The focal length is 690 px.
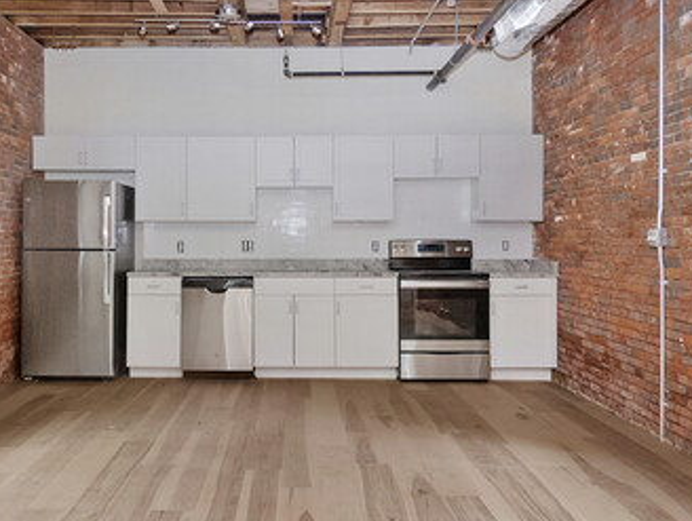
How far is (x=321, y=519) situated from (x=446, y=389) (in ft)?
9.10

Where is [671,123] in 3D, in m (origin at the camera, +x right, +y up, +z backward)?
(1.79, 0.76, -3.99)

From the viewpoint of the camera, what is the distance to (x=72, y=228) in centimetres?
534

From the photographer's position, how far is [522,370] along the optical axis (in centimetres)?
573

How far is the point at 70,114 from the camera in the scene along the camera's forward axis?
20.0 feet

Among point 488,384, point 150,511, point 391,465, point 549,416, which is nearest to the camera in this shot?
point 150,511

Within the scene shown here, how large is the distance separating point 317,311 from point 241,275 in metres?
0.70

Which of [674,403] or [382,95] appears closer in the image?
[674,403]

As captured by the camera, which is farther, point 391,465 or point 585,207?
point 585,207

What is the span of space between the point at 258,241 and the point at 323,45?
1.84 meters

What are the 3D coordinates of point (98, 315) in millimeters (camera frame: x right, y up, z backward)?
(-1983, -436, -5369)

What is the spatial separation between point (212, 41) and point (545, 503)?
4654 millimetres

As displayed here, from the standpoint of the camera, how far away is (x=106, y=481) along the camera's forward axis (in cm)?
319

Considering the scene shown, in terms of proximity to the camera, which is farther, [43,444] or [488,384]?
[488,384]

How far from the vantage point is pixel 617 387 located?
4670 mm

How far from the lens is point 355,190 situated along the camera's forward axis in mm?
5941

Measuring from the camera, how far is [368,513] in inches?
115

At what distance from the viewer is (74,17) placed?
5.38m

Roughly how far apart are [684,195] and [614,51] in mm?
1322

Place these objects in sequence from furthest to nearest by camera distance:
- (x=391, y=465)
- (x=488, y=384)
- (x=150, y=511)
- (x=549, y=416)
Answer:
(x=488, y=384)
(x=549, y=416)
(x=391, y=465)
(x=150, y=511)

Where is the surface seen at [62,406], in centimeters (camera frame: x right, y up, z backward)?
(-196, -100, -462)

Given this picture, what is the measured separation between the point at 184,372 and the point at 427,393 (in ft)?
6.52

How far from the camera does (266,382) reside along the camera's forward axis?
5.53m
